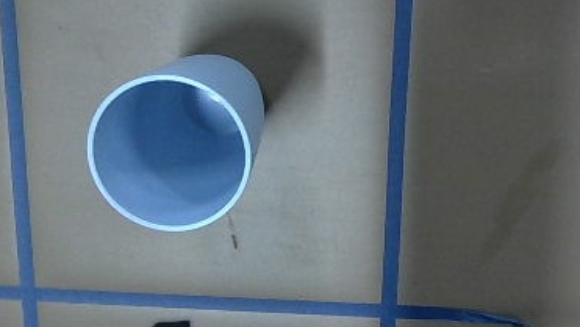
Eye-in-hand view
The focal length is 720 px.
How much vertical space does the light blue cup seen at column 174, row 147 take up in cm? 9.7
